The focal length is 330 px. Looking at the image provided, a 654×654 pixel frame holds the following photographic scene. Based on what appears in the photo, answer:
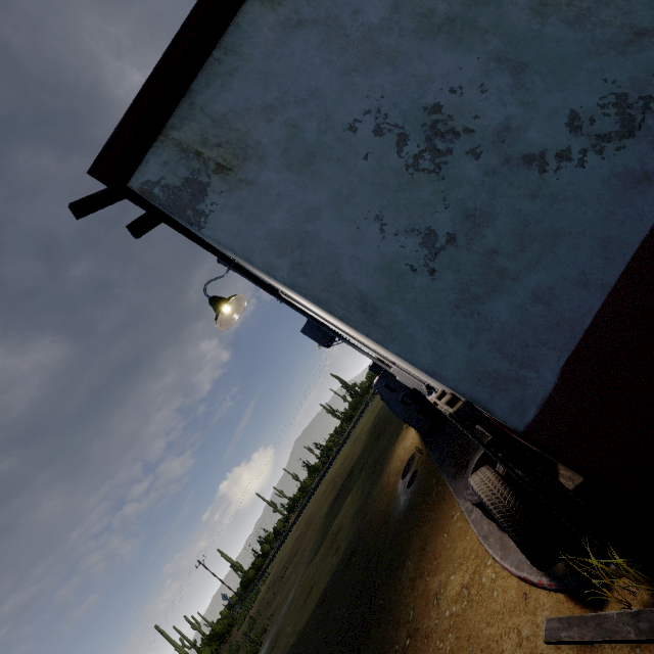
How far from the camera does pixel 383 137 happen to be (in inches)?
86.3

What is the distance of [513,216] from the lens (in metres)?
2.01

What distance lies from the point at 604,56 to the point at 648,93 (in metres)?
0.35

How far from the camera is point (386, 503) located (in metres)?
7.60

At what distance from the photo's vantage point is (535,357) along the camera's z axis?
75.4 inches

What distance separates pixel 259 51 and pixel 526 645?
4.49 metres

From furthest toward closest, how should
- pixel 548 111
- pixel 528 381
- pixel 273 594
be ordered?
1. pixel 273 594
2. pixel 548 111
3. pixel 528 381

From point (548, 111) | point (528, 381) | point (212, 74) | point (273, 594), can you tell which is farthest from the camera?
point (273, 594)

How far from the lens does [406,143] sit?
2.16 meters

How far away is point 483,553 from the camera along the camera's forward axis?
309cm

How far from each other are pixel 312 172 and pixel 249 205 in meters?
0.49

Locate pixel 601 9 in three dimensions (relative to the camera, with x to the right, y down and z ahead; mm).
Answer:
(1727, -1997, 2059)

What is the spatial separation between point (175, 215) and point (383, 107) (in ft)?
5.37

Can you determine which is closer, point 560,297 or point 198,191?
point 560,297

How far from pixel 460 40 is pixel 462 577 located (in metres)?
4.46

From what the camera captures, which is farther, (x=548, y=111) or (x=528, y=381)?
(x=548, y=111)

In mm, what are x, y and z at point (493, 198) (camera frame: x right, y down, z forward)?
(1037, -801, 2043)

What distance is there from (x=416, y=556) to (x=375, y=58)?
5527mm

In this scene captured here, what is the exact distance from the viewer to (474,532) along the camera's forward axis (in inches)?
131

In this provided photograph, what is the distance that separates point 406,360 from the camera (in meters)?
2.02

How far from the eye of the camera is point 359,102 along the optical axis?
7.36ft

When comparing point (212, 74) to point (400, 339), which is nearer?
point (400, 339)

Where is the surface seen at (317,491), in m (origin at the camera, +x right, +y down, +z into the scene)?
(-0.94, 15.85, 31.61)
